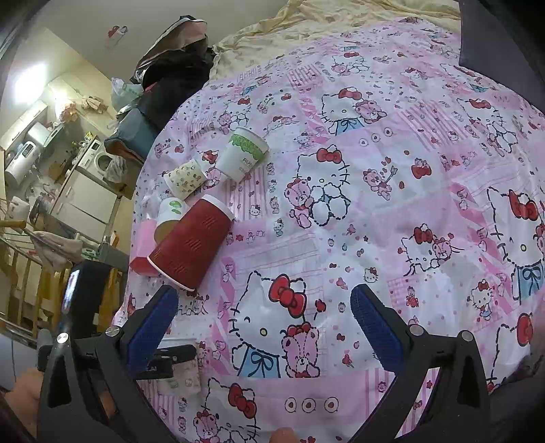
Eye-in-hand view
which is nearer, the large red ribbed cup at x=184, y=256 or the pink Hello Kitty bedsheet at x=398, y=177
Answer in JSON.

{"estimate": "pink Hello Kitty bedsheet"}

Would you mind estimating how wide the large red ribbed cup at x=184, y=256 is in centimetres? Answer in JSON.

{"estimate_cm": 7.3}

